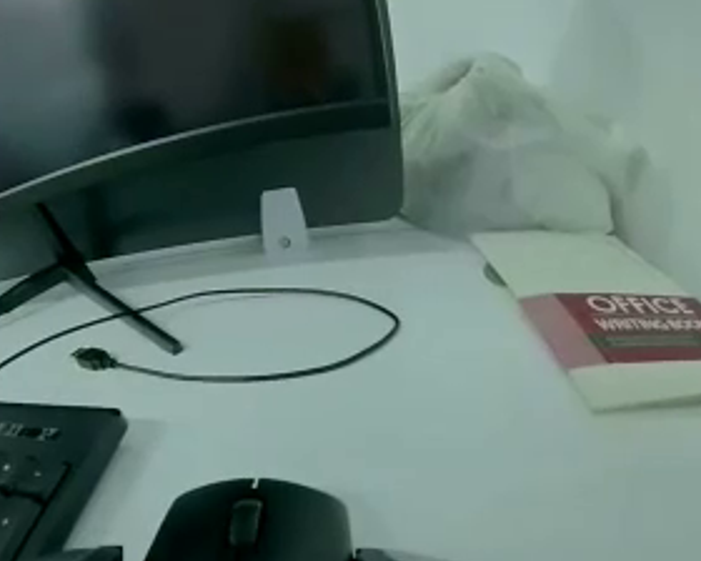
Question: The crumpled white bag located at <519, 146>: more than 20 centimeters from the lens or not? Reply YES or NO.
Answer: YES

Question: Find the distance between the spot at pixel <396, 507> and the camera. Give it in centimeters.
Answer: 12.0

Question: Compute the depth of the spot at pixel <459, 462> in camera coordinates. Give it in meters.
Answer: 0.138

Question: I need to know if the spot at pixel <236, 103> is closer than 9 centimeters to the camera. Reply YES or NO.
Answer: NO

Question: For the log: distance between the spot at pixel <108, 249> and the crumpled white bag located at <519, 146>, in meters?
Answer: 0.410

